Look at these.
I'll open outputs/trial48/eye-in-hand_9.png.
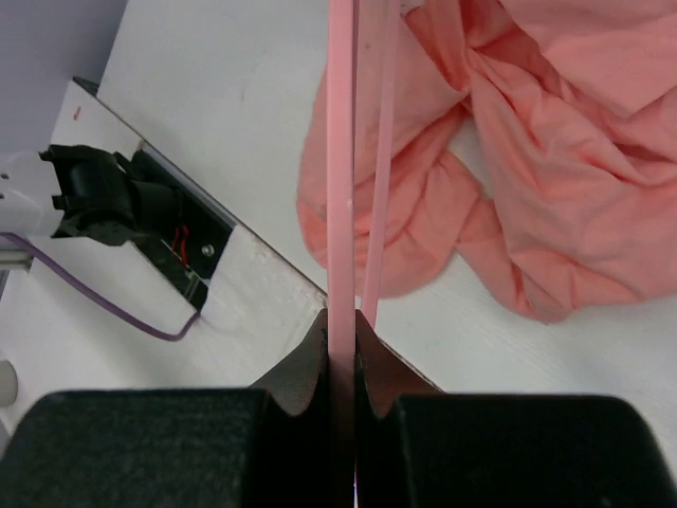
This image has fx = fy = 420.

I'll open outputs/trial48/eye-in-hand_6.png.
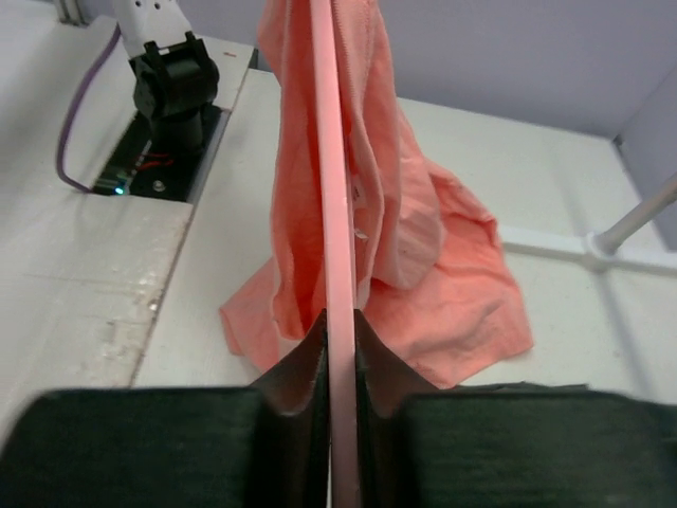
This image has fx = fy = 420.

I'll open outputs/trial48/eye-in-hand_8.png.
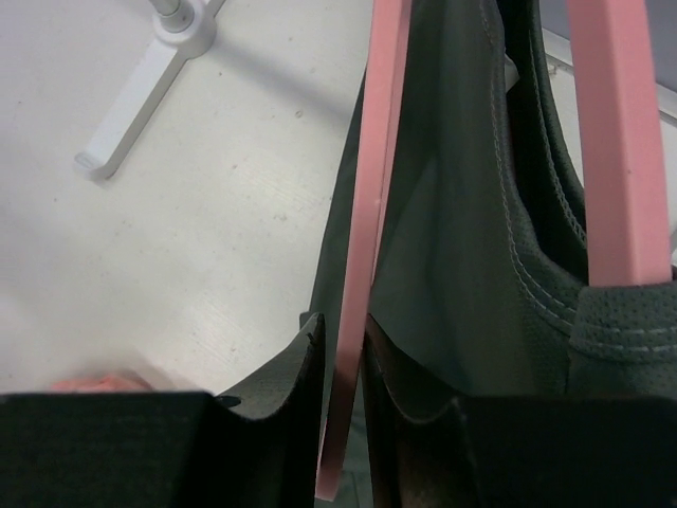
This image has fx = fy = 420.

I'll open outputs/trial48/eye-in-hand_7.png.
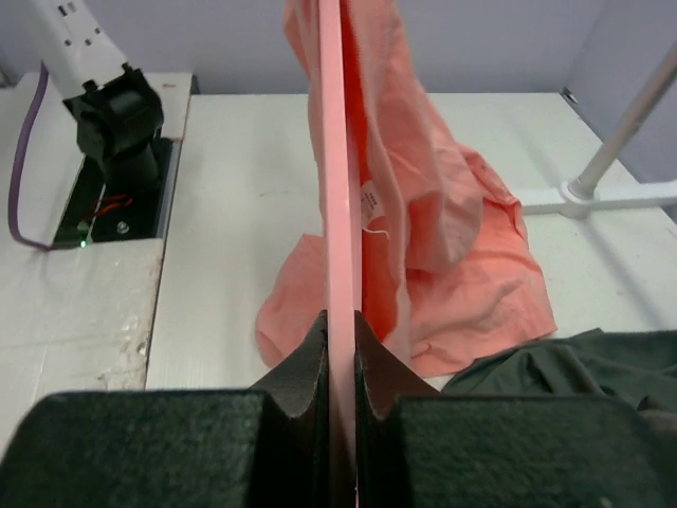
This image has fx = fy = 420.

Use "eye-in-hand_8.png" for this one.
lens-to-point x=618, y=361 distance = 0.074 m
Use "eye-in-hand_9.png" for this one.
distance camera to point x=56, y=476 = 0.030 m
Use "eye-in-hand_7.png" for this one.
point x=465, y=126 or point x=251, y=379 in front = point x=251, y=379
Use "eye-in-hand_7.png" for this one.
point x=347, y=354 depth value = 0.105 m
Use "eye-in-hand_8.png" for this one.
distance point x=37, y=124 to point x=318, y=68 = 0.321 m
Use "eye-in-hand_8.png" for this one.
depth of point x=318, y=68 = 0.417 m
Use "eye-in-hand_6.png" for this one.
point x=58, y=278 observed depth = 0.426 m
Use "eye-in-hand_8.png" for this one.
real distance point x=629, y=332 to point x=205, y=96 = 0.448 m
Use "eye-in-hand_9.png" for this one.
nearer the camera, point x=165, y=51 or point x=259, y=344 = point x=259, y=344
